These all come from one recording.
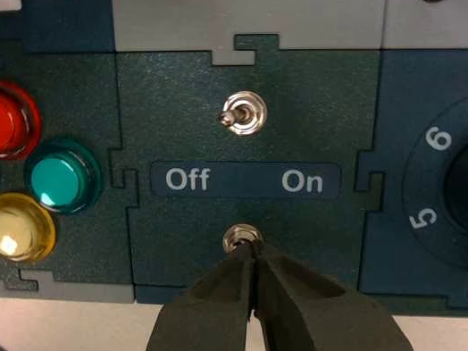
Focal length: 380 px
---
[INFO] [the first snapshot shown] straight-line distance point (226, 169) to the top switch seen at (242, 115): 0.022 m
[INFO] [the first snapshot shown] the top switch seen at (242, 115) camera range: 0.146 m
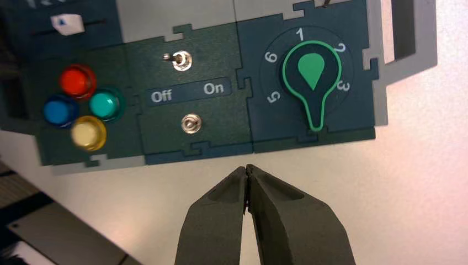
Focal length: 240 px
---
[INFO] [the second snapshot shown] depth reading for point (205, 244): 0.070 m
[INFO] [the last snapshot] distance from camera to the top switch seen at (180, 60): 0.195 m
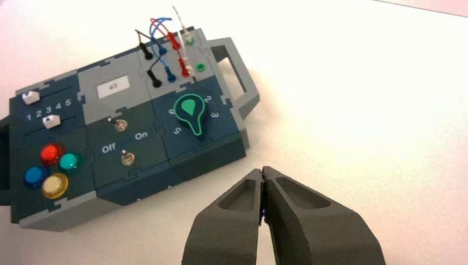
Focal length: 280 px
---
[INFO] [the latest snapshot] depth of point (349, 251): 0.070 m
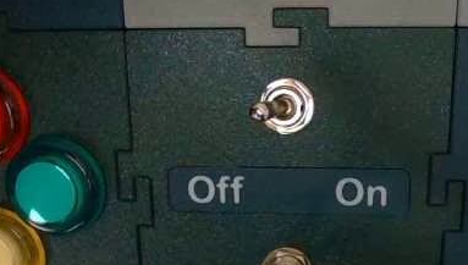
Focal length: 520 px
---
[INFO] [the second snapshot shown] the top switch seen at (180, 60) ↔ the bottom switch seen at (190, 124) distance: 0.054 m
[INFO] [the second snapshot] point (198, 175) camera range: 0.293 m
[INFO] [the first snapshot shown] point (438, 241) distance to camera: 0.152 m
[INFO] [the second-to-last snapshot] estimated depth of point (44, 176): 0.372 m
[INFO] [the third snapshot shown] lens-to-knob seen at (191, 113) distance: 0.360 m
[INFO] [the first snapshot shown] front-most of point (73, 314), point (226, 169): point (226, 169)
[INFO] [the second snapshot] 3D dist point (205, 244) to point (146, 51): 0.177 m
